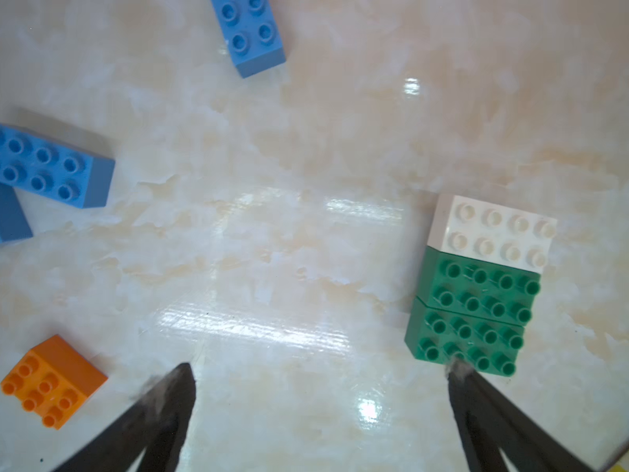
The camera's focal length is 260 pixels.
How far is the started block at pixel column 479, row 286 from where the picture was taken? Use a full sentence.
The camera sees the started block at pixel column 479, row 286 at a depth of 6.3 inches.
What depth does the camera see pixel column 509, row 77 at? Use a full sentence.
The distance from the camera to pixel column 509, row 77 is 7.1 inches.
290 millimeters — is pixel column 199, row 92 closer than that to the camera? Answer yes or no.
Yes.
